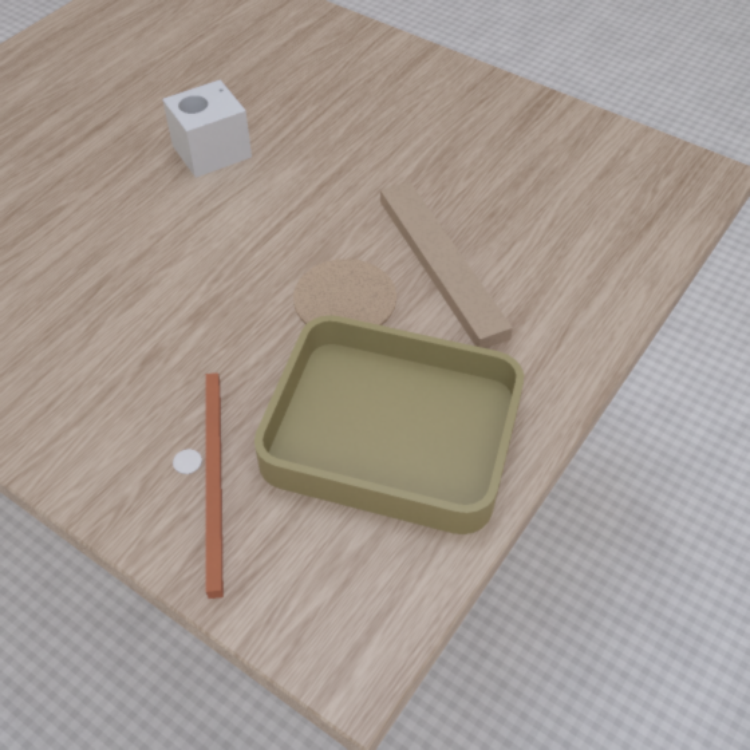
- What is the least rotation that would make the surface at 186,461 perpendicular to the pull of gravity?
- Approx. 0°
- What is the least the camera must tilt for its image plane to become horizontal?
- Approx. 38°
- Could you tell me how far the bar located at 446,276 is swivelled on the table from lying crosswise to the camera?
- Approx. 66°
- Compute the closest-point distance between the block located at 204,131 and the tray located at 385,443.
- Approx. 27.5 cm
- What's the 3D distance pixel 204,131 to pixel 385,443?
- Approx. 40.9 cm
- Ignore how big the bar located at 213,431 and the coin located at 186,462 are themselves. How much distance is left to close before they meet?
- Approx. 0.5 cm
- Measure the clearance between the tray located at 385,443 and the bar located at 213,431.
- Approx. 3.1 cm
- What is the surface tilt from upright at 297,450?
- Approx. 90°
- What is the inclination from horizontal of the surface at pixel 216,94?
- Approx. 0°
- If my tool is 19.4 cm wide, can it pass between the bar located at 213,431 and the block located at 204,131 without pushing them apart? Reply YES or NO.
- YES
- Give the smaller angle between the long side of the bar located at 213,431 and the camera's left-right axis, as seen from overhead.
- Approx. 83°
